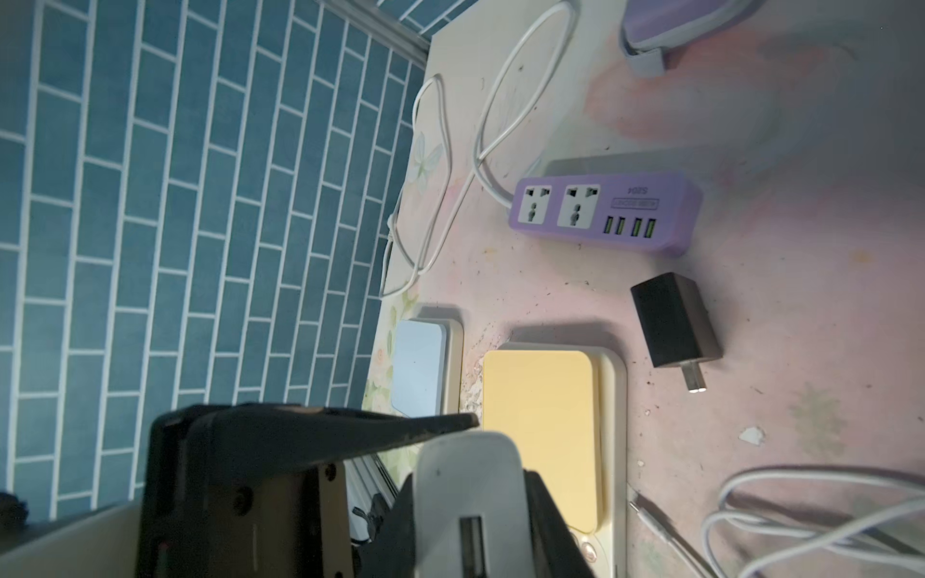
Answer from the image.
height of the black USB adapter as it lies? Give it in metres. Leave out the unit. 0.042
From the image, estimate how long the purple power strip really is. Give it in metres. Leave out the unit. 0.159
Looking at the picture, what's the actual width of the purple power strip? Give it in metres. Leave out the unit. 0.054
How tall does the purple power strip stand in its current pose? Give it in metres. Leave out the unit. 0.031
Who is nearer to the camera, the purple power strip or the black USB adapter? black USB adapter
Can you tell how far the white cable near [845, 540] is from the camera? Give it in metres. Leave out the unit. 0.163
